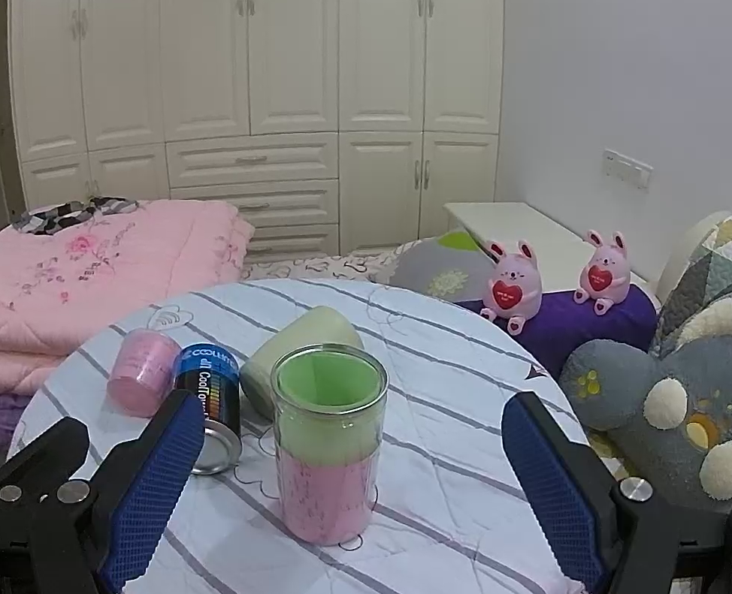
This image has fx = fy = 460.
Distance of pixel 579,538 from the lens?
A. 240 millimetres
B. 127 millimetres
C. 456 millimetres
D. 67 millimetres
D
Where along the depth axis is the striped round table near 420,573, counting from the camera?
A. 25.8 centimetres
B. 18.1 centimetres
A
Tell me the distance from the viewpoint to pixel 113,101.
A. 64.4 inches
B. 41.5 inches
A
